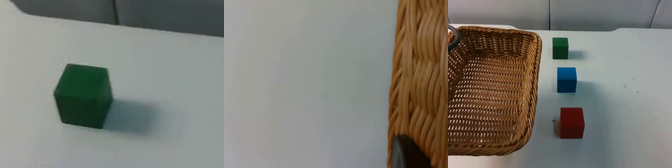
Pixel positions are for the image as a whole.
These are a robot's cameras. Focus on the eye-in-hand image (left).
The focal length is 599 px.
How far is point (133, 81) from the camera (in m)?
0.720
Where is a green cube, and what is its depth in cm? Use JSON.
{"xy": [83, 96], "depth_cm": 64.8}
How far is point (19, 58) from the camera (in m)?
0.783
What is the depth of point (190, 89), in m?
0.696
